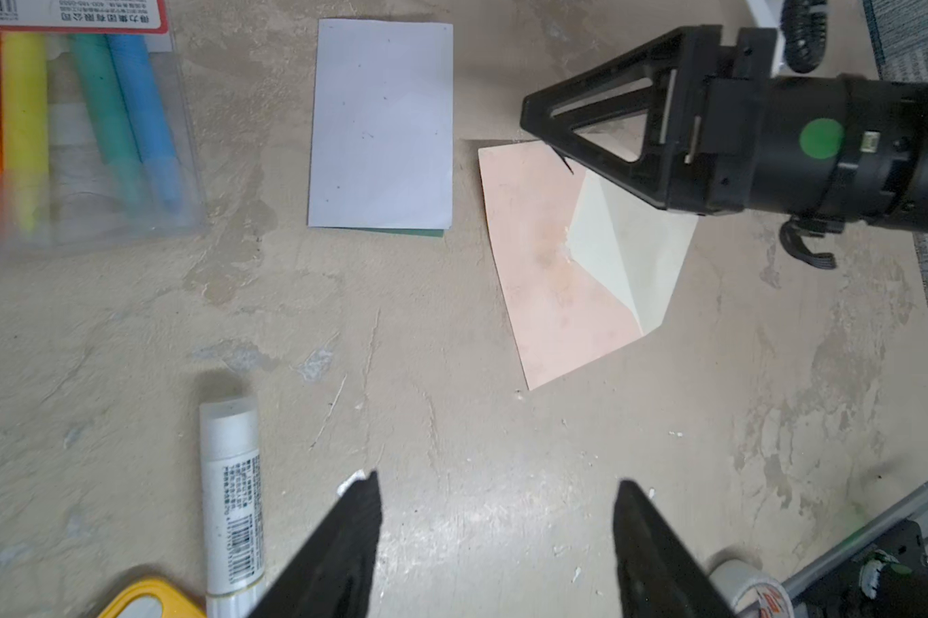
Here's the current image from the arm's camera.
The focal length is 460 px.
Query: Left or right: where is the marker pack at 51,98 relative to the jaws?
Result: left
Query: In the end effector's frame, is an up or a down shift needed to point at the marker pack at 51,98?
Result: up
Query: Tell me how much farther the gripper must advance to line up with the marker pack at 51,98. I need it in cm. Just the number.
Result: 16.2
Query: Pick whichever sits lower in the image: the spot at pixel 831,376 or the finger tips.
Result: the finger tips
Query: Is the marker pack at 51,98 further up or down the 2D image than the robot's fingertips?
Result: up
